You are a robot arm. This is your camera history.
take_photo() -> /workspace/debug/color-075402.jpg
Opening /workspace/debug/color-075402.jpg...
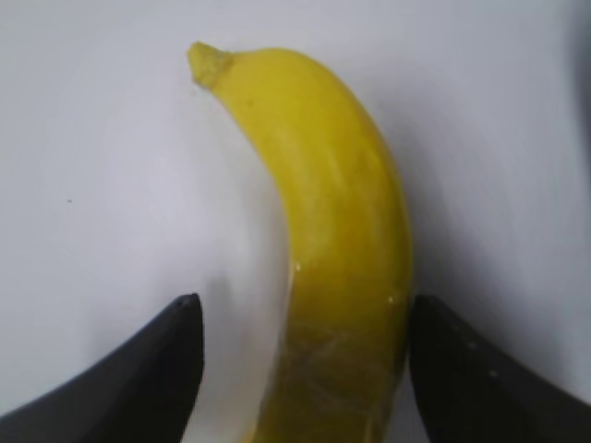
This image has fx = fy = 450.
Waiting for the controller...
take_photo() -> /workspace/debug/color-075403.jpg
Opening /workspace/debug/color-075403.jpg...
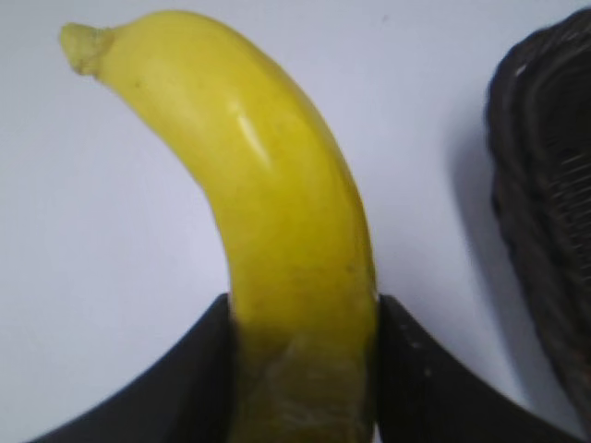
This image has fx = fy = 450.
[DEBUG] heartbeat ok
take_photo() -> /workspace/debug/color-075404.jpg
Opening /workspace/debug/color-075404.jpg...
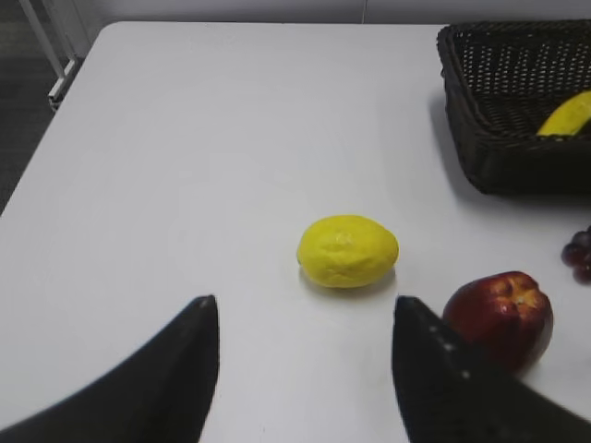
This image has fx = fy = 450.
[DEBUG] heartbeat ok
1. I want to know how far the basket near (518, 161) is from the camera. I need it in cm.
40.8
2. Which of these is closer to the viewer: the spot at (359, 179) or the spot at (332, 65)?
spot at (359, 179)
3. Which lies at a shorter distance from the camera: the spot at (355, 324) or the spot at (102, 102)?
spot at (355, 324)
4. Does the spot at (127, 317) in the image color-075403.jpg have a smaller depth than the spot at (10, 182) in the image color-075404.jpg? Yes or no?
Yes.
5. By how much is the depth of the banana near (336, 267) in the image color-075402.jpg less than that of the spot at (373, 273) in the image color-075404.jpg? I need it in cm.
25.2
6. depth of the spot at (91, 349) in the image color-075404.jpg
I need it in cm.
35.9
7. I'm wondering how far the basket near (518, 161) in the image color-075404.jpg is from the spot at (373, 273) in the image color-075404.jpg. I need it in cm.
17.4
